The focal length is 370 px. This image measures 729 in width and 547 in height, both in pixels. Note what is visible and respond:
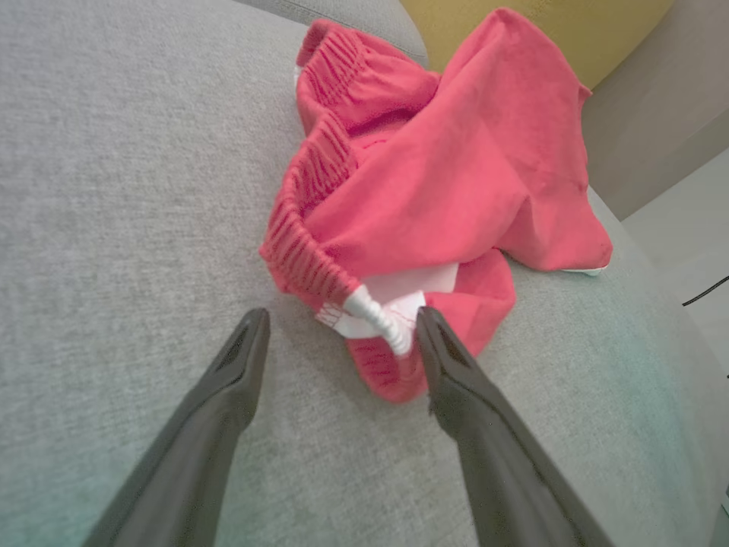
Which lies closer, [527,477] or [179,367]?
[527,477]

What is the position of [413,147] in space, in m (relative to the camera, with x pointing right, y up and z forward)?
(0.017, 0.045, 0.138)

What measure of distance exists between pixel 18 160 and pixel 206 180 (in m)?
0.054

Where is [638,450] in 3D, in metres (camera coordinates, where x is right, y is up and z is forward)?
(0.157, -0.101, 0.212)

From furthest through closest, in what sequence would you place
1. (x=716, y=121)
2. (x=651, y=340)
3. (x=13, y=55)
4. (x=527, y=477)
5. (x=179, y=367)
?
(x=716, y=121), (x=651, y=340), (x=13, y=55), (x=179, y=367), (x=527, y=477)

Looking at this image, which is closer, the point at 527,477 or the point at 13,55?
the point at 527,477

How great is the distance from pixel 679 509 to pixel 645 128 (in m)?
0.721

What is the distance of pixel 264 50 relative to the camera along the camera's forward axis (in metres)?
0.221

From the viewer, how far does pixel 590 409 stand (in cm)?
20.1

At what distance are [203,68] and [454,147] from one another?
0.404ft

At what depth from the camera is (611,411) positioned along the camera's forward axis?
0.214 m

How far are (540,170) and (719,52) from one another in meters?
0.680

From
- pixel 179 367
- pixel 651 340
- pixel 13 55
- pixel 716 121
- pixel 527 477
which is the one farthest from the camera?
pixel 716 121

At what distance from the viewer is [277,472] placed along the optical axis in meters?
0.096

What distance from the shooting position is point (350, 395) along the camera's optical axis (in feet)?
0.395

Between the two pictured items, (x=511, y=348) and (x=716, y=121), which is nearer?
(x=511, y=348)

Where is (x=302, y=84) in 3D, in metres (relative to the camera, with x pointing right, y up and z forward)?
(-0.022, 0.067, 0.134)

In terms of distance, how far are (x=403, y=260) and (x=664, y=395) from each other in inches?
10.42

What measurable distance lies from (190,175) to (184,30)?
11.1 centimetres

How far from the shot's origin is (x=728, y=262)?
81.7 centimetres

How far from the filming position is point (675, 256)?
88.7cm

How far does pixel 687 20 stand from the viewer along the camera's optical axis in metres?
0.646

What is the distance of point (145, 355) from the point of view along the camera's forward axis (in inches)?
3.56
